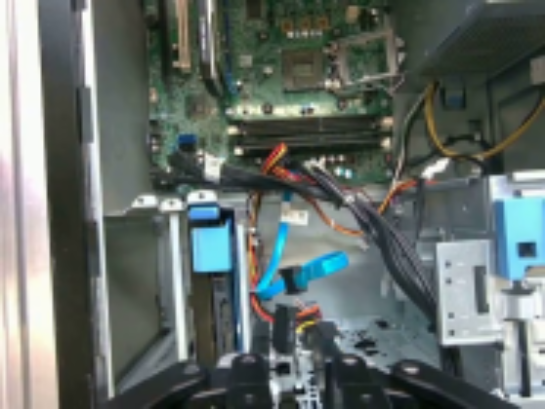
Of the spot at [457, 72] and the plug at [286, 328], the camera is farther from the spot at [457, 72].
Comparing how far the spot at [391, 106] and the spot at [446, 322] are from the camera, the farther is the spot at [391, 106].
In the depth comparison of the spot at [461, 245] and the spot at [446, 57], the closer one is the spot at [461, 245].
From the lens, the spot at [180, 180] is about twenty-nine centimetres away.
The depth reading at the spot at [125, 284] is twenty-seven centimetres.
